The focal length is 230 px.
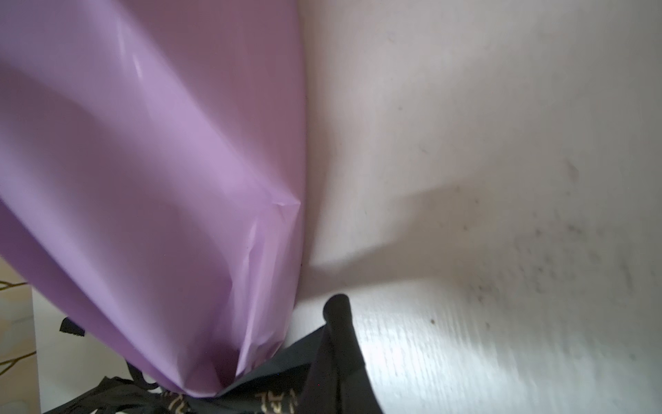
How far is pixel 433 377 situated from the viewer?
0.376 feet

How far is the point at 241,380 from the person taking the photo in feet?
0.395

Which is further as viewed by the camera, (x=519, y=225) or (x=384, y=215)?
(x=384, y=215)

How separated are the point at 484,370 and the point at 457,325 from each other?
0.020 meters

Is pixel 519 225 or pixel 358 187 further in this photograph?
pixel 358 187

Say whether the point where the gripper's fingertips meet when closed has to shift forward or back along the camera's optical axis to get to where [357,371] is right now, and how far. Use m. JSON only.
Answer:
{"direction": "back", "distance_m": 0.027}

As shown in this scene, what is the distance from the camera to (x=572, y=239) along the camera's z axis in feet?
0.295

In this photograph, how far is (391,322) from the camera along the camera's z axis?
4.88 inches

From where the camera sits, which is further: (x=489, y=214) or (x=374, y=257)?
(x=374, y=257)

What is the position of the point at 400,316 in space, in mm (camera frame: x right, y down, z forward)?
(32, 56, 121)

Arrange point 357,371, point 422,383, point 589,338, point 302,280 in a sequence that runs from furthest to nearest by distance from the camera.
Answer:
point 302,280 > point 422,383 > point 589,338 > point 357,371

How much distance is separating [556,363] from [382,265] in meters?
0.077

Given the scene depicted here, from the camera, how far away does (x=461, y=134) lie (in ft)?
0.348

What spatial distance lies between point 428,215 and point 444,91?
5.5 centimetres

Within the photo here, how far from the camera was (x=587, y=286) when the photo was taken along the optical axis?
0.290 ft

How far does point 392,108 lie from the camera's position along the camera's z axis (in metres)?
0.120

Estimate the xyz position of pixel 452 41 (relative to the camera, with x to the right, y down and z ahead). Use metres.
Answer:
(0.052, -0.069, 0.107)

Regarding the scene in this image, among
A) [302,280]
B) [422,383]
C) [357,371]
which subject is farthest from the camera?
[302,280]

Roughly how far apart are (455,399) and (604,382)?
0.055 meters

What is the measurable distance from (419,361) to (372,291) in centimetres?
3.8

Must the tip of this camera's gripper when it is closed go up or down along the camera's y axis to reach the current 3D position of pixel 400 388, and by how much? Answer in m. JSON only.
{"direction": "down", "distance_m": 0.042}

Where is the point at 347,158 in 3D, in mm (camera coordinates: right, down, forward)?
(5, -23, 131)

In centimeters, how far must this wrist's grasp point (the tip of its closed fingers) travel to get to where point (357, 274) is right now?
4.1

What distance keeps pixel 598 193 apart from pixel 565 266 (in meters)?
0.028

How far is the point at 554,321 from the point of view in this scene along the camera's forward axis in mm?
93

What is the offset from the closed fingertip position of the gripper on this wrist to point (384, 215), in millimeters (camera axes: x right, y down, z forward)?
(25, -44, 29)

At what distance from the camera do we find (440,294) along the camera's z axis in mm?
112
